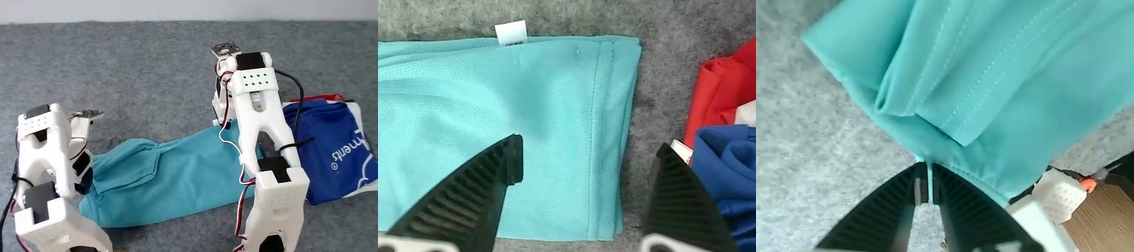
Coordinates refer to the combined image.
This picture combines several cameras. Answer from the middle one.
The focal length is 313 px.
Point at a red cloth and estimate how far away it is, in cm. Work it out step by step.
Pixel: (720, 90)
Opposite edges: (706, 60), (736, 110)
Span in pixels = √((736 − 706)² + (110 − 60)²) = 58 px
Real span ≈ 2.9 cm
Distance = focal length × real span / span in pixels = 313 × 2.9 / 58 = 15.6 cm
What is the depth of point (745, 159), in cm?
12.3
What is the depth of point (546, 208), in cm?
22.1
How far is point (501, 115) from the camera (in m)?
0.187
